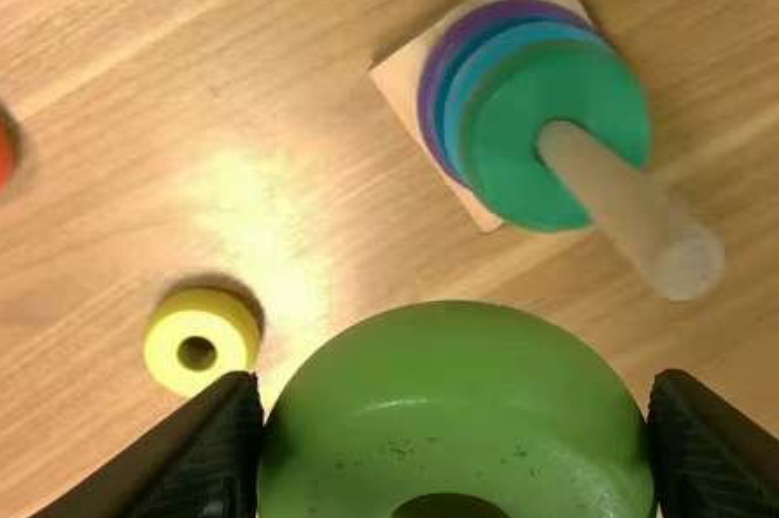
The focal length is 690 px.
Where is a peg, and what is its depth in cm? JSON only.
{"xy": [636, 214], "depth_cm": 13.6}
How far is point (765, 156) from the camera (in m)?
0.315
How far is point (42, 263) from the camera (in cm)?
29.6
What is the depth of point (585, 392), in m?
0.083
